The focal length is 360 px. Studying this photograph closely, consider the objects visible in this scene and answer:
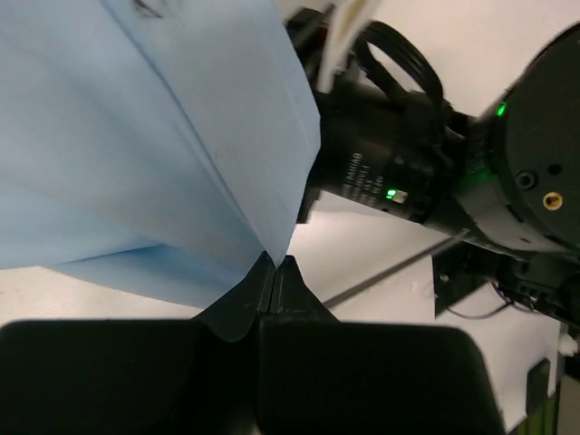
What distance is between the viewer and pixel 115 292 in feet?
1.18

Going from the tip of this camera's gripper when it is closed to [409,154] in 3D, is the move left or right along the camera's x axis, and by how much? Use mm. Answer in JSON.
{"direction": "right", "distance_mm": 57}

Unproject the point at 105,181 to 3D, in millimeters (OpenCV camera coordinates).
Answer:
(-117, -25, 224)

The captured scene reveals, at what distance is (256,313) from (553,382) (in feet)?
3.93

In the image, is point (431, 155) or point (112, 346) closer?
point (112, 346)

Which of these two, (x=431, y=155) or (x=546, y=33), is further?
(x=546, y=33)

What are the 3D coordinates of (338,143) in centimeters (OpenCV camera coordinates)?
(2.2, -3.5, 16.0)

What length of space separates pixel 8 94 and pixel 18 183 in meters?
0.05

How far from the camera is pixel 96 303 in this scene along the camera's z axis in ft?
1.16

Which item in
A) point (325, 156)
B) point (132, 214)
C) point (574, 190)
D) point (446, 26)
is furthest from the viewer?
point (446, 26)

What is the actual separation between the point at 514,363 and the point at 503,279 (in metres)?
0.40

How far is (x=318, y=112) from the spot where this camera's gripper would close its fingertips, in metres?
0.07

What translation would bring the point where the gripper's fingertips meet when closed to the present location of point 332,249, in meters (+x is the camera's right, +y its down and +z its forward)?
(0.062, 0.022, 0.327)

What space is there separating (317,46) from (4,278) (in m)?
0.33

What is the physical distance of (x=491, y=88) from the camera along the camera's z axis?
541mm

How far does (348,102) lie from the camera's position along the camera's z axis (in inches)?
6.26

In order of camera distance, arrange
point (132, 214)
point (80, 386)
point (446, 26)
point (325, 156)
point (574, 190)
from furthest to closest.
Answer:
point (446, 26) → point (132, 214) → point (325, 156) → point (574, 190) → point (80, 386)

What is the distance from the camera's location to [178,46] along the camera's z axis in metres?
0.20

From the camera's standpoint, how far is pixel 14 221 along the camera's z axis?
0.23 metres

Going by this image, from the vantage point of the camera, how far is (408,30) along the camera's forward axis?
0.44 metres

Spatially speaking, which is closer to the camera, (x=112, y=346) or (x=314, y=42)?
(x=112, y=346)

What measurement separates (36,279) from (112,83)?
21.9 cm

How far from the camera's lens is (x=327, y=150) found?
0.16m

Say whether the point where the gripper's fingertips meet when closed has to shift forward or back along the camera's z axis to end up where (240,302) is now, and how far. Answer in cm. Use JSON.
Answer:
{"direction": "back", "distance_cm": 5.9}

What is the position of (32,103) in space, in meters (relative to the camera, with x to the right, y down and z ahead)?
(-0.154, -0.070, 0.210)

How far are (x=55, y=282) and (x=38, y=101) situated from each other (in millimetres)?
190

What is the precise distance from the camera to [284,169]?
6.93 inches
